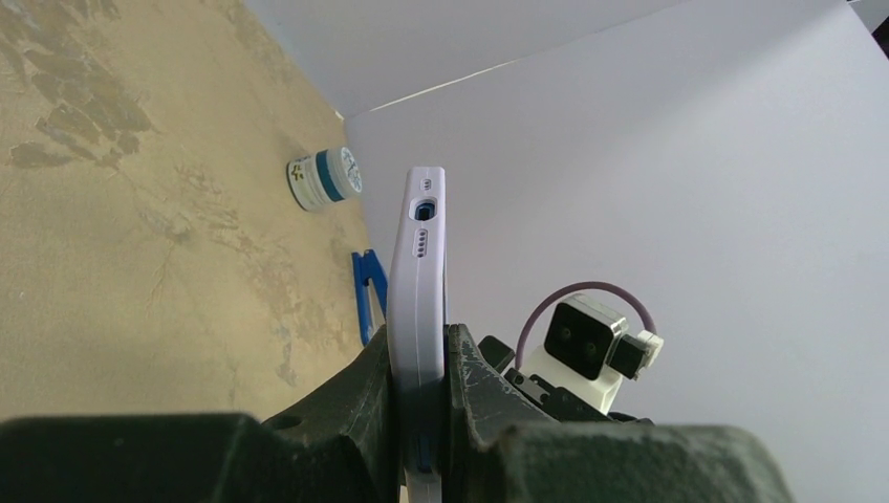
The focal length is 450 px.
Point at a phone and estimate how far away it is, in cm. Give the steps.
Position in the image: (415, 316)
Endpoints: (387, 334), (443, 334)
Size in the image = 443 - 387 = 56 px
Physical size ≈ 1.2 cm
Depth = focal length · physical size / size in the image = 450 · 1.2 / 56 = 9.6 cm
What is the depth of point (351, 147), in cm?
88.0
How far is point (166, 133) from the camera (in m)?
0.335
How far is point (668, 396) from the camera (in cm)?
69.1
